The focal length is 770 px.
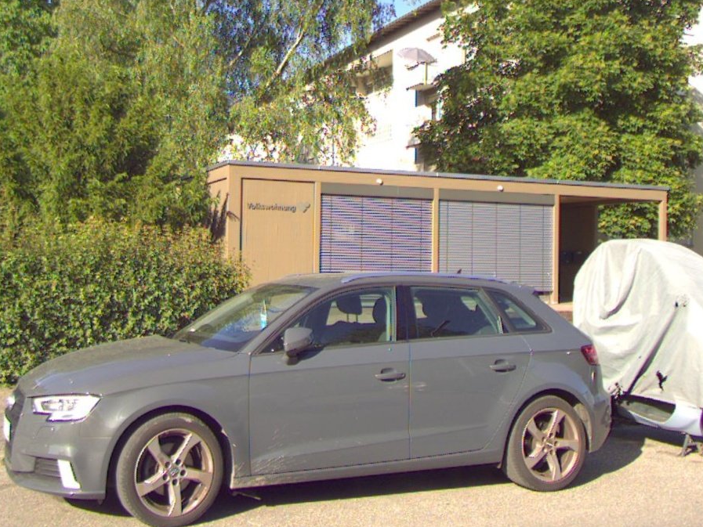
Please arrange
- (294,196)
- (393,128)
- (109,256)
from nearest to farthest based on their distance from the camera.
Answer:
(109,256)
(294,196)
(393,128)

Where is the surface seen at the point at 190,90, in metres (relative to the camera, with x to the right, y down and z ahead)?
(-4.02, -4.16, 18.79)

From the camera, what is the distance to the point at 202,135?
63.2ft

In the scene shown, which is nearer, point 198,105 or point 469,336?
point 469,336

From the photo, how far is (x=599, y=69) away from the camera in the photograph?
23828 mm

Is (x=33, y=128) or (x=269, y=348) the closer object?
(x=269, y=348)

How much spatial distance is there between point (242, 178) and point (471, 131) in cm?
1390

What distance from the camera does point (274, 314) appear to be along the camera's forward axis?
4.72m

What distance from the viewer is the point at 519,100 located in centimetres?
2943

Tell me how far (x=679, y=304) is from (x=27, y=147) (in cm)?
1144

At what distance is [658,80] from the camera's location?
25649 millimetres

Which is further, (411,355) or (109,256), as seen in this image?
(109,256)

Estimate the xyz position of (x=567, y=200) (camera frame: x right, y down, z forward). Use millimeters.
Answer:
(5775, -1677, 22303)

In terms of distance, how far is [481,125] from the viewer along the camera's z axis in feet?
83.2

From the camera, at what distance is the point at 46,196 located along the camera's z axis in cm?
1315

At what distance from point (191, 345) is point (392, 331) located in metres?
1.30

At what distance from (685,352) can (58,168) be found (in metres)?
10.3

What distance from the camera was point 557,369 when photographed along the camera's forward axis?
5595 mm

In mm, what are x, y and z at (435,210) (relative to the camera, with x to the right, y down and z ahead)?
(1723, -1104, 16966)

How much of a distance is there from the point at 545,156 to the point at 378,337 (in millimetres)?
21341

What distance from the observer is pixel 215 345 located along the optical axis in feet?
14.9

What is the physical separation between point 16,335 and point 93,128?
6.46 meters

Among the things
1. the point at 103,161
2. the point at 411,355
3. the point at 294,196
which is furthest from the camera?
the point at 294,196
